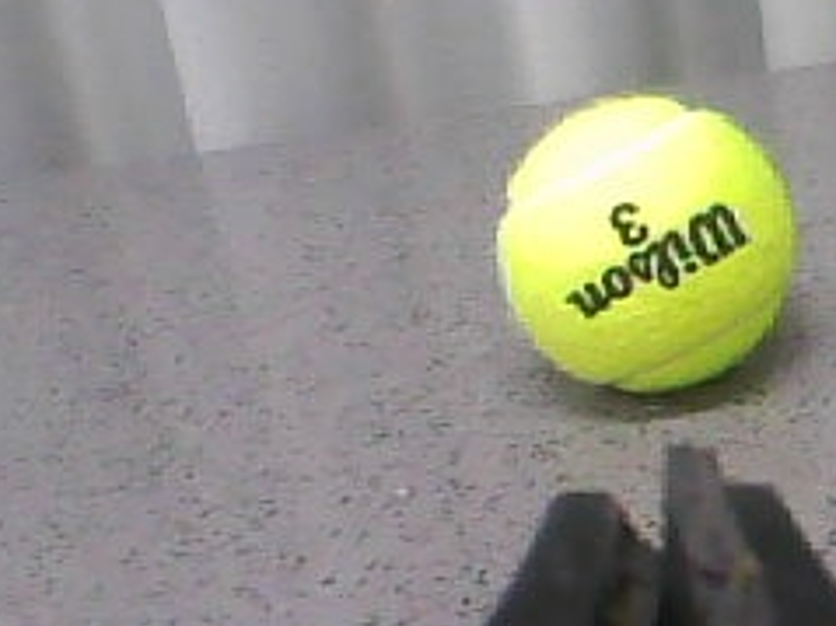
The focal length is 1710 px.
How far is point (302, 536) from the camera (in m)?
0.359
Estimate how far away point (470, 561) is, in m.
0.339
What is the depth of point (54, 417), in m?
0.443
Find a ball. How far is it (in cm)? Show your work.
Location: (645, 239)
Edges: (613, 387), (678, 104)
Span in pixels = sqrt((678 - 613)**2 + (387 - 104)**2) = 290 px
Actual span ~ 6.5 cm
Depth = focal length * actual span / span in pixels = 1710 * 6.5 / 290 = 38.3 cm
